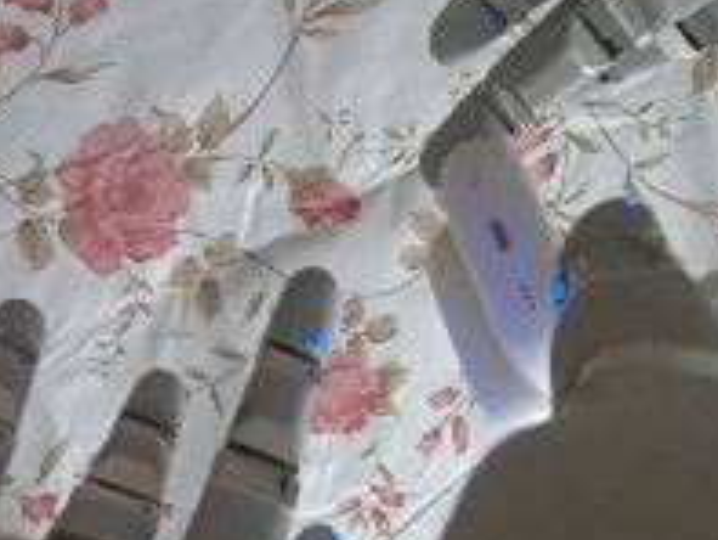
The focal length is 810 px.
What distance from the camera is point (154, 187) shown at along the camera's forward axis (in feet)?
1.616

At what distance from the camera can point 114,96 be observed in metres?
0.477

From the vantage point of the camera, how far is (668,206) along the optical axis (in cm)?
53.6

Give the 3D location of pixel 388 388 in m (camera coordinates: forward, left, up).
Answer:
(0.537, -0.018, -0.074)

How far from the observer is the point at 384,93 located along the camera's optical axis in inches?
19.74

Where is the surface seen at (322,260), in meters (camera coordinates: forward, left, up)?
(0.514, 0.024, 0.003)

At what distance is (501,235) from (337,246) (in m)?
0.327

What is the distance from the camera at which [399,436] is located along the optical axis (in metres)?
0.544

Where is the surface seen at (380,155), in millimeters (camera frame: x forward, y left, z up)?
(510, -12, 61)

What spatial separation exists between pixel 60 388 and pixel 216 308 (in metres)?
0.113

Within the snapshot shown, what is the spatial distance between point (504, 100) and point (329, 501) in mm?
382

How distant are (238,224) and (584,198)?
21.7 cm

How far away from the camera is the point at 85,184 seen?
0.483 m

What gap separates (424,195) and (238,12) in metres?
0.146

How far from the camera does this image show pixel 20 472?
50.9 centimetres

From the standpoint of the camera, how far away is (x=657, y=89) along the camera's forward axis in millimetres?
519

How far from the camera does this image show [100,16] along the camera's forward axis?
467 millimetres

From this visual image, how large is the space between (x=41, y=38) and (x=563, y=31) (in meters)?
0.351
